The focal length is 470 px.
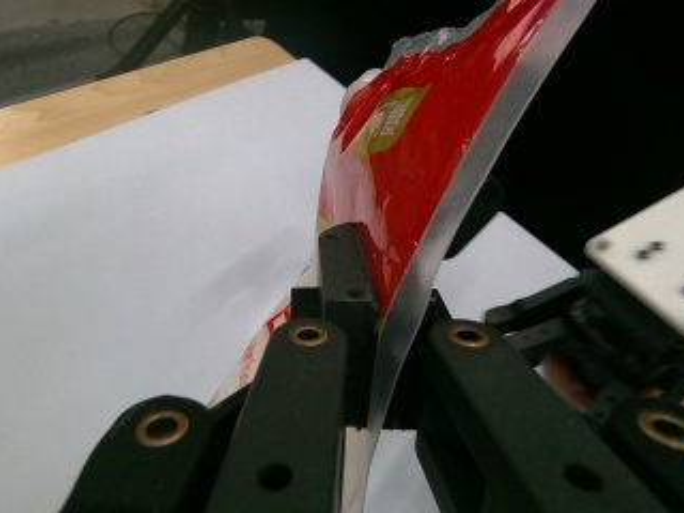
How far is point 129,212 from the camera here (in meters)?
0.358

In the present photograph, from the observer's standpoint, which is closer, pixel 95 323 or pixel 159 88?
pixel 95 323

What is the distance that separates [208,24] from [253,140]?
1.278 metres

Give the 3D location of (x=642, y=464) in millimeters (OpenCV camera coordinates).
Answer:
(35, 25, 57)

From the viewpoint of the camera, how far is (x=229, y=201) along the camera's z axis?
40.7cm

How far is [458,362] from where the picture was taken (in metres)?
0.069

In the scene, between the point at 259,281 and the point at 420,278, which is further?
the point at 259,281

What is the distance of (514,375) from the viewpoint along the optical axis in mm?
66

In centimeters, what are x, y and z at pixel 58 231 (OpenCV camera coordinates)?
(-20.6, -1.8, 32.3)

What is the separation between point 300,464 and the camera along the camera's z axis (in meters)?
0.051

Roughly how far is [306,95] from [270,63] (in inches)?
3.49

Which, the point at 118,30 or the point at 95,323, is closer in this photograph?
the point at 95,323

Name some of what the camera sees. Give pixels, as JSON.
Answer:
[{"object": "pouch", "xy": [415, 150]}]

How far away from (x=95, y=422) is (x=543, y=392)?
10.90 inches

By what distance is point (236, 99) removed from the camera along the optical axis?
1.619 feet

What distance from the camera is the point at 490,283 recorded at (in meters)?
0.483

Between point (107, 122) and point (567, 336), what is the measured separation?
1.382 feet

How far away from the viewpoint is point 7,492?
228 mm
